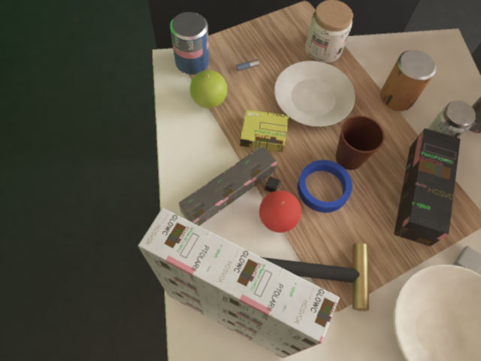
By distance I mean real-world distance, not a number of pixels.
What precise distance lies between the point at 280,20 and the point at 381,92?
29.6cm

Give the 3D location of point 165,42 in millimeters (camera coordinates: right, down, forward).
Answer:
(-214, -394, 1200)

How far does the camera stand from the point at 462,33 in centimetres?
226.6

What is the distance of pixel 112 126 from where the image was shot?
1.923 meters

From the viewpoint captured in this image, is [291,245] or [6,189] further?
[6,189]

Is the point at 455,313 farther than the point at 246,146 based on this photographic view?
No

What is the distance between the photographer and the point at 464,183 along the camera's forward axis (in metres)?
0.825

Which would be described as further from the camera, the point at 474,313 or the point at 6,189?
the point at 6,189

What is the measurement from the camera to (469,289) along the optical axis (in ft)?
2.296

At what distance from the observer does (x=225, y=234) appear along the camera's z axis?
0.760 meters

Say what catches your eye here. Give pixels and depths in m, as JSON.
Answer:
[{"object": "box", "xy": [228, 186], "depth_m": 0.751}]

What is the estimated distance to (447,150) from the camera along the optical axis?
30.25 inches

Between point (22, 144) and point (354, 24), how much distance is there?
148.0cm

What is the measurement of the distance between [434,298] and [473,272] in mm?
80

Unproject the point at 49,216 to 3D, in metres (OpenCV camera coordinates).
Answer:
(-0.782, 0.150, 1.723)

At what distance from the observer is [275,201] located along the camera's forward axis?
71.6 cm

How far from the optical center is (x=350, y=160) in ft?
2.566

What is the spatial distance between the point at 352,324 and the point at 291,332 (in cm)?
29.9
